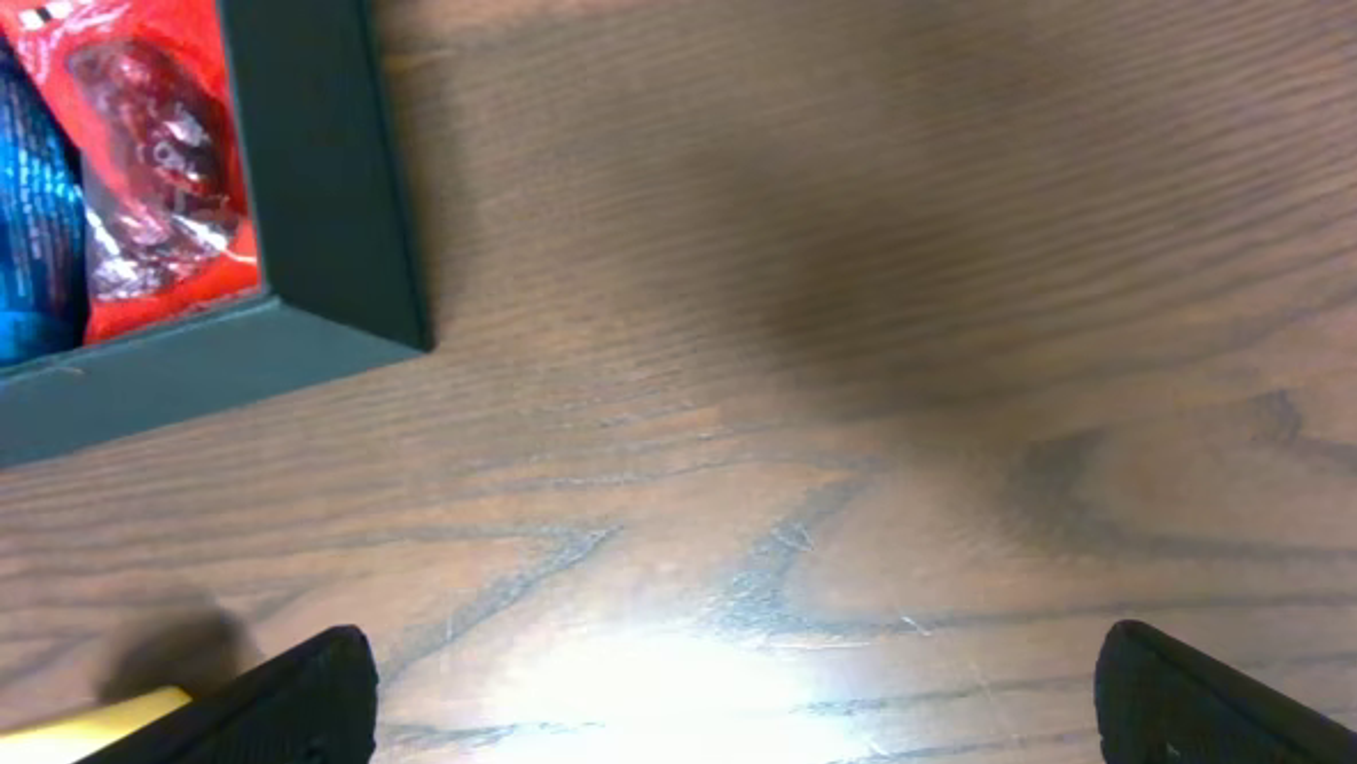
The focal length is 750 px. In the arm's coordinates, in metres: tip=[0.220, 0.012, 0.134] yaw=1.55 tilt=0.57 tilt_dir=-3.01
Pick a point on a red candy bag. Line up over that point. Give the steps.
Red candy bag: at (120, 56)
Going straight down, the gripper lands at: (772, 579)
Gap right in the picture ≈ -0.198 m
Gap up in the picture ≈ 0.159 m
Picture right, in the arm's axes = (cos(yaw), sin(yaw)) = (cos(1.55), sin(1.55)) = (0.021, 1.000)
Picture up, in the arm's axes = (-sin(yaw), cos(yaw)) = (-1.000, 0.021)
Move = gap right × picture right + gap up × picture up = -0.198 × (0.021, 1.000) + 0.159 × (-1.000, 0.021) = (-0.163, -0.195) m
Goal = tip + move = (0.220, 0.012) + (-0.163, -0.195) = (0.057, -0.183) m
Length of the move = √((-0.163)² + (-0.195)²) = 0.254 m
Already lined up (within 0.02 m)? 0.254 ≥ 0.02, so no
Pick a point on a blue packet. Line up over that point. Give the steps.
Blue packet: at (42, 267)
Going straight down, the gripper lands at: (772, 579)
Gap right in the picture ≈ -0.244 m
Gap up in the picture ≈ 0.101 m
Picture right, in the arm's axes = (cos(yaw), sin(yaw)) = (cos(1.55), sin(1.55)) = (0.021, 1.000)
Picture up, in the arm's axes = (-sin(yaw), cos(yaw)) = (-1.000, 0.021)
Move = gap right × picture right + gap up × picture up = -0.244 × (0.021, 1.000) + 0.101 × (-1.000, 0.021) = (-0.106, -0.242) m
Goal = tip + move = (0.220, 0.012) + (-0.106, -0.242) = (0.114, -0.230) m
Length of the move = √((-0.106)² + (-0.242)²) = 0.264 m
Already lined up (within 0.02 m)? 0.264 ≥ 0.02, so no
